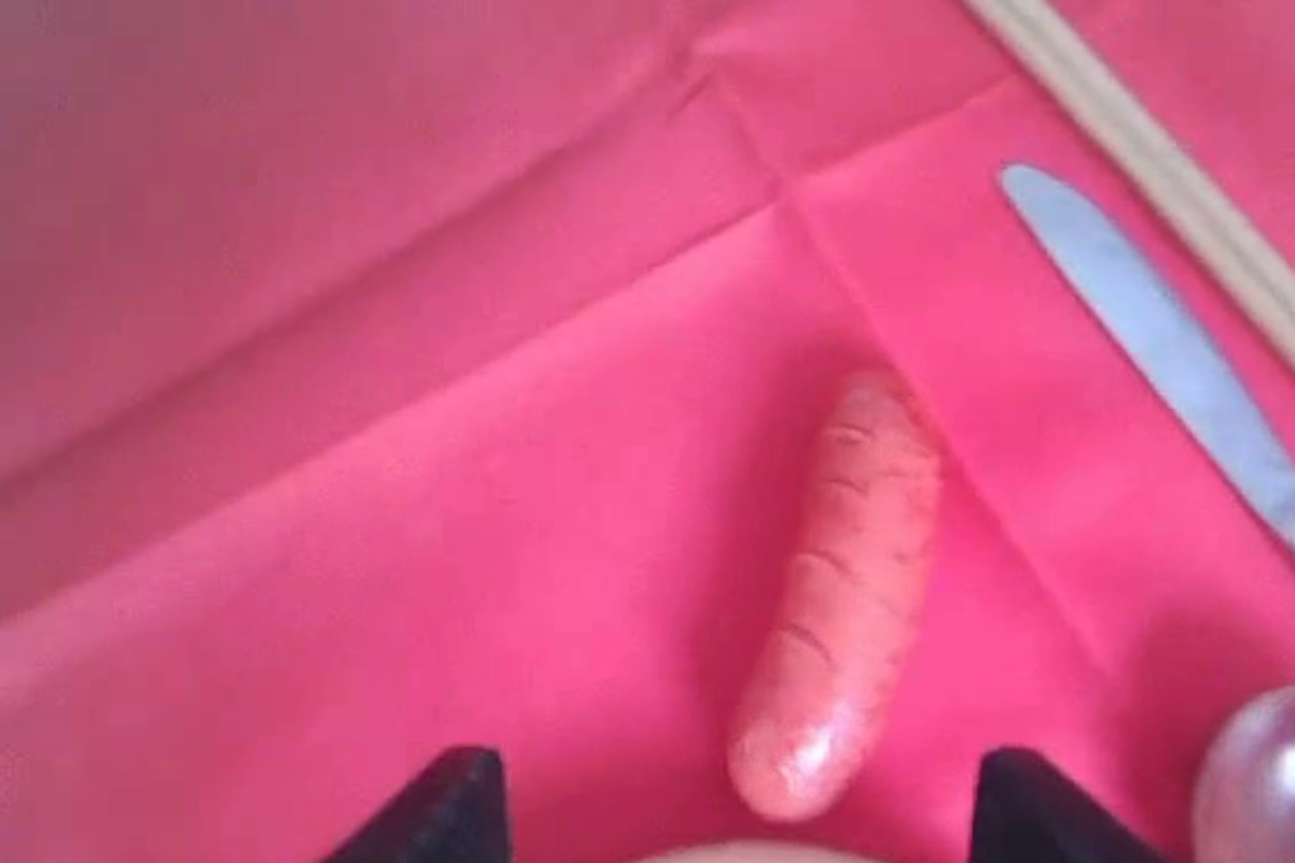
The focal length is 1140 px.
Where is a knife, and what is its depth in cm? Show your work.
Position in the image: (1205, 395)
Opposite edges: (1237, 491), (1286, 452)
Size in the image = √((1286 - 1237)² + (491 - 452)²) = 63 px
Real size ≈ 1.3 cm
Depth = focal length × real size / size in the image = 1140 × 1.3 / 63 = 23.5 cm
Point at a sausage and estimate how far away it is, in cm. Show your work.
Position in the image: (845, 592)
Opposite edges: (782, 822), (908, 390)
Size in the image = √((908 - 782)² + (822 - 390)²) = 450 px
Real size ≈ 9.5 cm
Depth = focal length × real size / size in the image = 1140 × 9.5 / 450 = 24.1 cm
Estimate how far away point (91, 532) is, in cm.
27.6
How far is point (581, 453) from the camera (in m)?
0.264
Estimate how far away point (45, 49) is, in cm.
32.1
